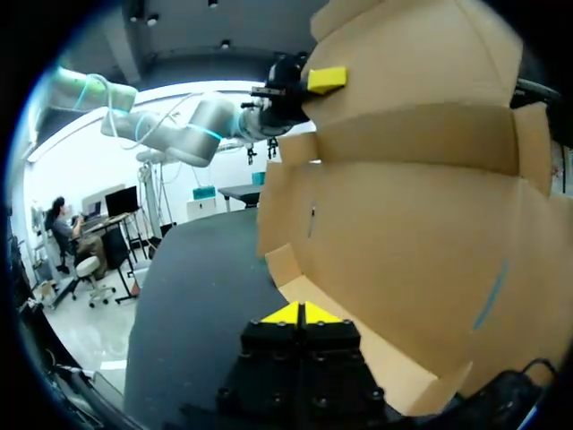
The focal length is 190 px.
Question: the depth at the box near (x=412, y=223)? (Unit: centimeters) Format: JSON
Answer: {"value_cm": 11.2}

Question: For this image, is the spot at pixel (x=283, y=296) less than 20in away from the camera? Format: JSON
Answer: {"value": true}

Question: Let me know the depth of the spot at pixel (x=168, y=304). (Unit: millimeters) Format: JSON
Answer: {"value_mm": 179}

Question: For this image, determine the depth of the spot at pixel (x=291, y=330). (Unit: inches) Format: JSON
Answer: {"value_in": 3.3}

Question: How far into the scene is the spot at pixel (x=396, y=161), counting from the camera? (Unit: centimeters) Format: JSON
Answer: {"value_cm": 12.2}

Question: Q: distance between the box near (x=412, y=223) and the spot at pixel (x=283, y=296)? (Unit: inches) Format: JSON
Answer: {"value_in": 6.2}

